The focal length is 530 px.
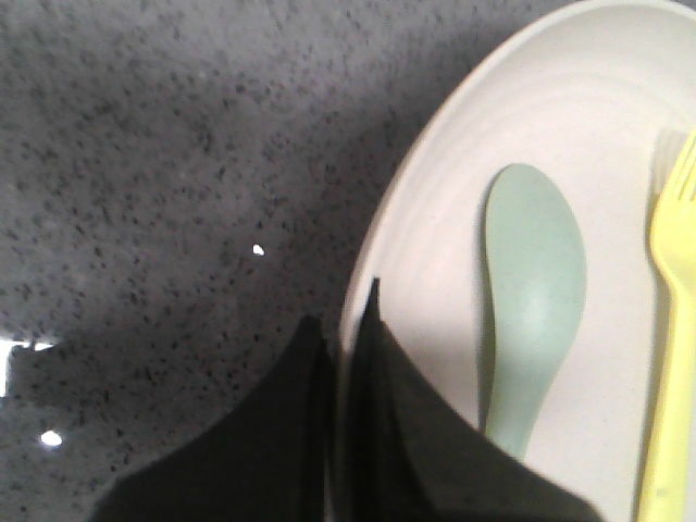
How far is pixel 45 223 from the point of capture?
152 mm

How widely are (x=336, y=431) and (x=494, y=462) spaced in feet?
0.156

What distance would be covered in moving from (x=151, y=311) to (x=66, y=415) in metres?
0.036

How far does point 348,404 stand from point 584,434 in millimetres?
128

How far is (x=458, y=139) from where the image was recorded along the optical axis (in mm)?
163

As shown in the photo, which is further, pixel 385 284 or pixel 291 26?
pixel 291 26

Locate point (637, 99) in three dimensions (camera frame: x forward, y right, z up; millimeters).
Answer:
(197, 106, 50)

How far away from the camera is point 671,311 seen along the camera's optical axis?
0.212 m

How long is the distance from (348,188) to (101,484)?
116 mm

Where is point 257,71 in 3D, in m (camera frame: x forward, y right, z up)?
(0.174, -0.030, 0.054)

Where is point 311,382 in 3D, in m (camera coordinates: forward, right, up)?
(0.093, -0.006, -0.025)

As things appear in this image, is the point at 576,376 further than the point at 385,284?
Yes

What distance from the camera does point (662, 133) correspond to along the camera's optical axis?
20.6 centimetres

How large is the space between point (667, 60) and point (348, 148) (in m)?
0.116

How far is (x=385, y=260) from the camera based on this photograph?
0.151 metres

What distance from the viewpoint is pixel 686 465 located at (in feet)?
0.684

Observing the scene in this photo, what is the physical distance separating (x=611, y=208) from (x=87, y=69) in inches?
7.27

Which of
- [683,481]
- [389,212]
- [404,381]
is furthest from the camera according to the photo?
[683,481]

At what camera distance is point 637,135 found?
203 mm

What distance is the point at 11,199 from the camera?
5.89 inches

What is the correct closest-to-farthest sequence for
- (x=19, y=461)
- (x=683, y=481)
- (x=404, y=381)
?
1. (x=404, y=381)
2. (x=19, y=461)
3. (x=683, y=481)

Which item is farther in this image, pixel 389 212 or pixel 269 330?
pixel 269 330

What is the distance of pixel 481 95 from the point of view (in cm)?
15.7
